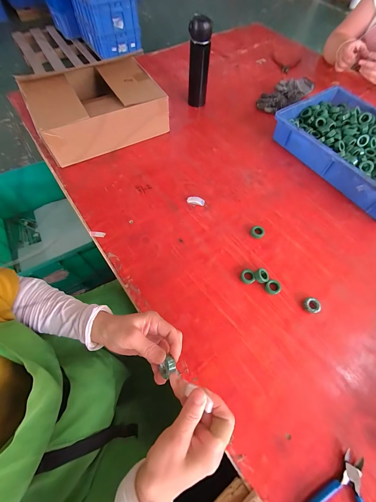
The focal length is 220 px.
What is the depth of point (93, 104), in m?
0.583
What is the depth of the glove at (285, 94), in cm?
80.4
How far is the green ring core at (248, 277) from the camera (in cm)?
47.3
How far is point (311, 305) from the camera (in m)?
0.444
